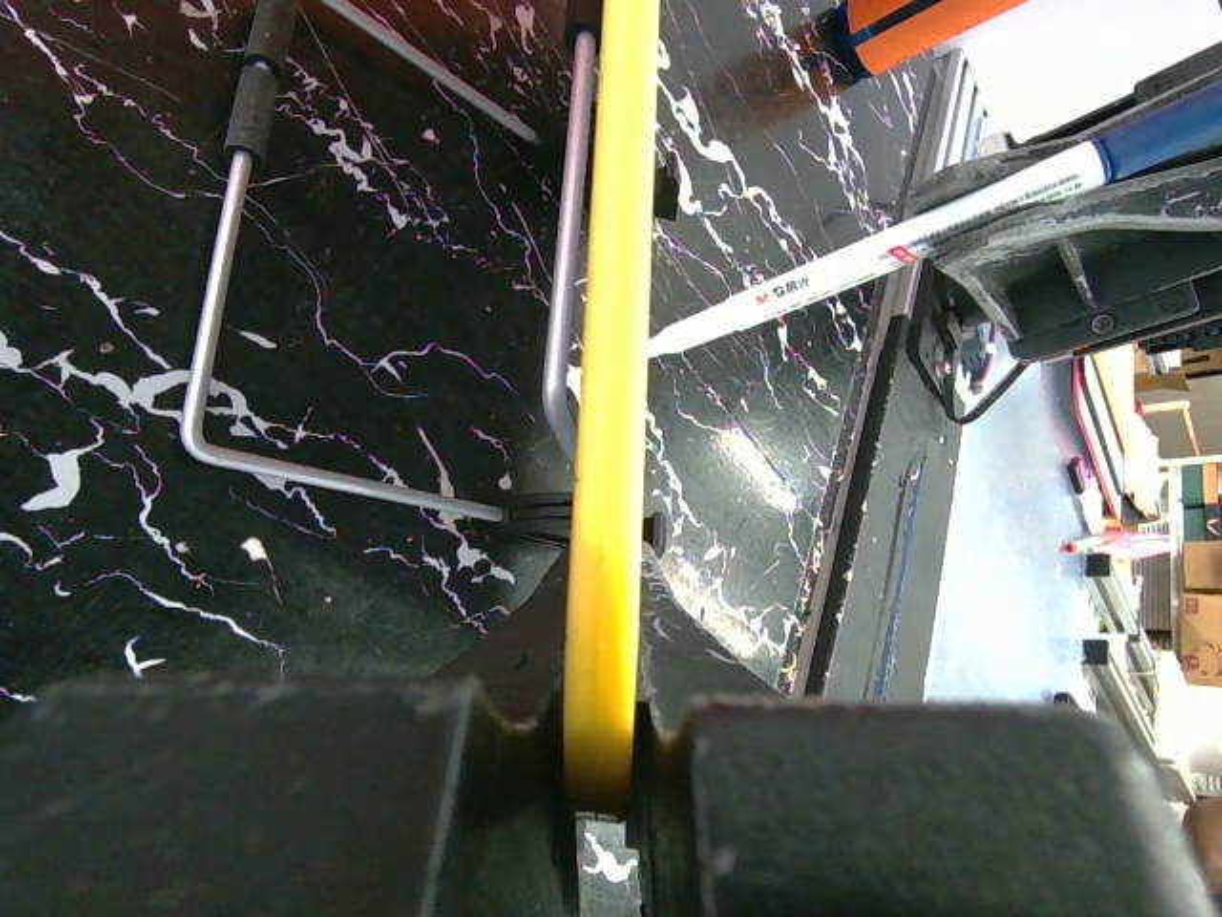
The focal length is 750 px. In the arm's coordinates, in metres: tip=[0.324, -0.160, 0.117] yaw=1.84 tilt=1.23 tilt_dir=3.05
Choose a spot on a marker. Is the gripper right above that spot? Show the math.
Marker: at (1186, 125)
Where the gripper would land: (353, 581)
Error right in the image ≈ 0.109 m
Error up in the image ≈ 0.111 m
Image right, in the arm's axes = (cos(yaw), sin(yaw)) = (cos(1.84), sin(1.84)) = (-0.266, 0.964)
Image up, in the arm's axes = (-sin(yaw), cos(yaw)) = (-0.964, -0.266)
Move = error right × image right + error up × image up = 0.109 × (-0.266, 0.964) + 0.111 × (-0.964, -0.266) = (-0.136, 0.076) m
Target = tip + move = (0.324, -0.160) + (-0.136, 0.076) = (0.188, -0.084) m
Length of the move = √((-0.136)² + 0.076²) = 0.156 m
Lined up (within 0.02 m)? 0.156 ≥ 0.02, so no
